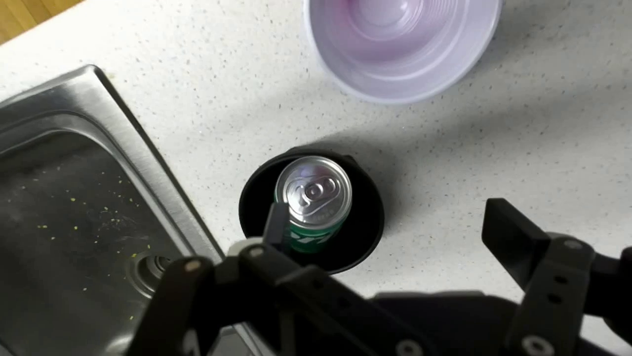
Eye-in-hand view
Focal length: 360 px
Q1. Which is the closer of the two, the can near (316,193) or the spot at pixel (378,158)? Tell me briefly.
A1. The nearer one is the can near (316,193).

Q2. depth of the spot at pixel (269,226)
Answer in mm. Tell me briefly.
A2. About 136 mm.

Q3. Find the distance between the bowl near (365,228) and the camera. Answer in mm. Tell me briefly.
A3. I'd say 317 mm.

Q4. Between the bowl near (365,228) and the can near (316,193), what's the distance (mm)? Tell me briefly.
A4. They're about 66 mm apart.

Q5. The spot at pixel (269,226) to the spot at pixel (370,314), how far (mm)? Tell me briefly.
A5. 64 mm or so.

Q6. how far away is the spot at pixel (88,159) from the camera in this shot
Answer in mm. Tell me briefly.
A6. Somewhere near 456 mm.

Q7. Estimate the real-world distance between the spot at pixel (335,33) and the spot at pixel (332,105). Answer in mm. Tell me briefly.
A7. ~120 mm

